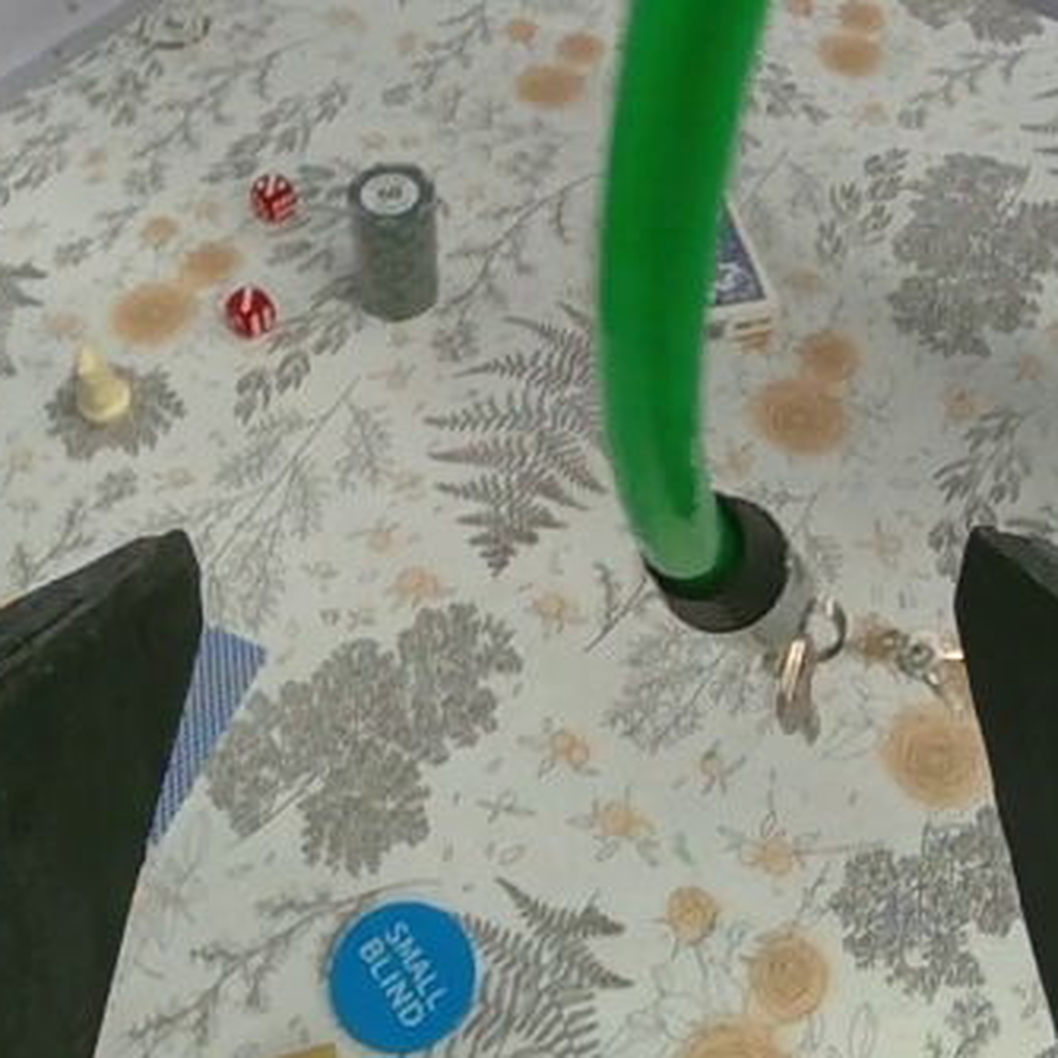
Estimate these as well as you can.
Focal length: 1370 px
In reality, the blue chip is five centimetres wide.
Seen from the camera, the red block at x=248, y=308 lies at a depth of sixty-five centimetres.
The segment joining the blue chip at x=407, y=951 and the red block at x=248, y=308 has a length of thirty-one centimetres.
